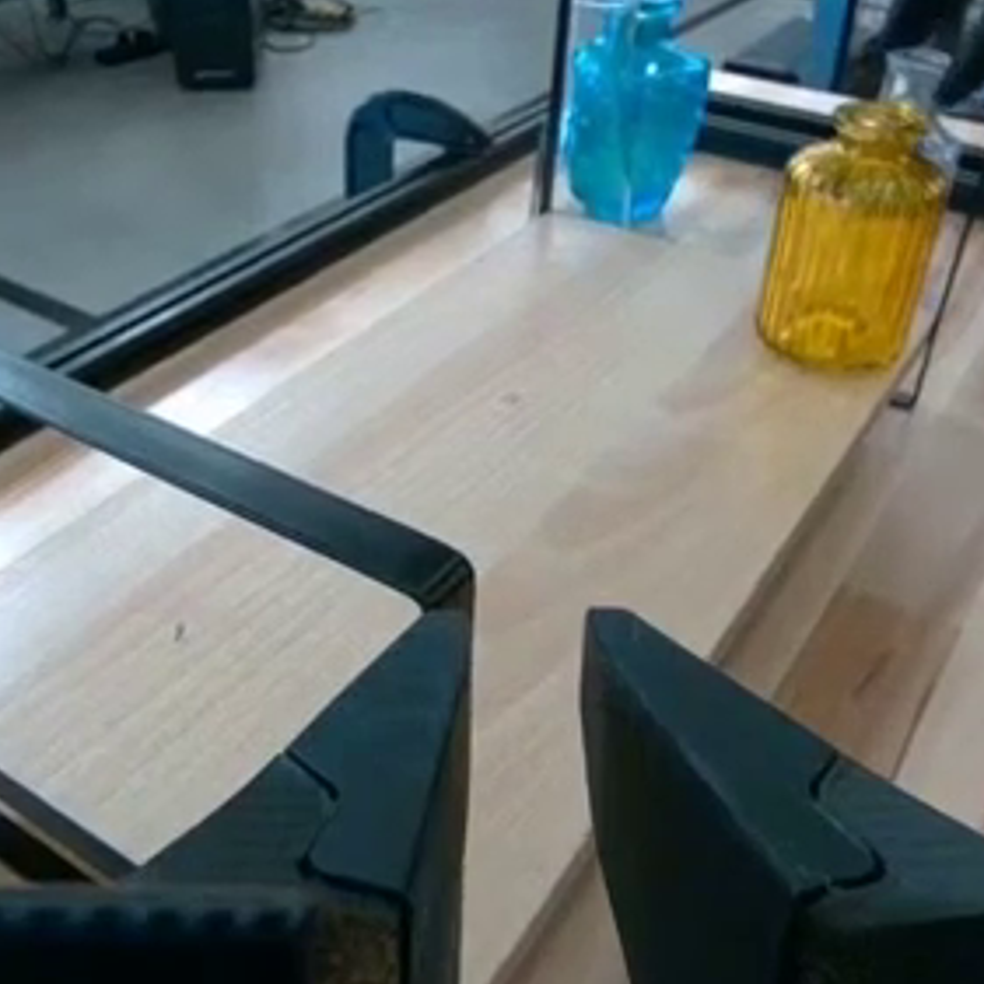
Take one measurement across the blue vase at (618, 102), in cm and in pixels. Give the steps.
Real size ≈ 8.0 cm
Edge pixels: (567, 96), (702, 114)
Apparent size = sqrt((702 - 567)^2 + (114 - 96)^2) = 136 px
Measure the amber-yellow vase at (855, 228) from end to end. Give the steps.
Real size ≈ 10.3 cm
Edge pixels: (822, 365), (887, 103)
Apparent size = sqrt((887 - 822)^2 + (365 - 103)^2) = 270 px
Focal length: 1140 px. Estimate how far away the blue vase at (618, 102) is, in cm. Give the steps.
Depth = focal length * real size / apparent size = 1140 * 8.0 / 136 = 67.1 cm
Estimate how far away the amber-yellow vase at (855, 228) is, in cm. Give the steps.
Depth = focal length * real size / apparent size = 1140 * 10.3 / 270 = 43.5 cm
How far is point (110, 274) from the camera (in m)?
2.579
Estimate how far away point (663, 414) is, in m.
0.432
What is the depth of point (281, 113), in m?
3.504
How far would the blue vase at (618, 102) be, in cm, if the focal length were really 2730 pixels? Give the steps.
Depth = focal length * real size / apparent size = 2730 * 8.0 / 136 = 160.6 cm
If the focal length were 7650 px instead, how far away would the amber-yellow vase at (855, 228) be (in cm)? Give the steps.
Depth = focal length * real size / apparent size = 7650 * 10.3 / 270 = 291.8 cm
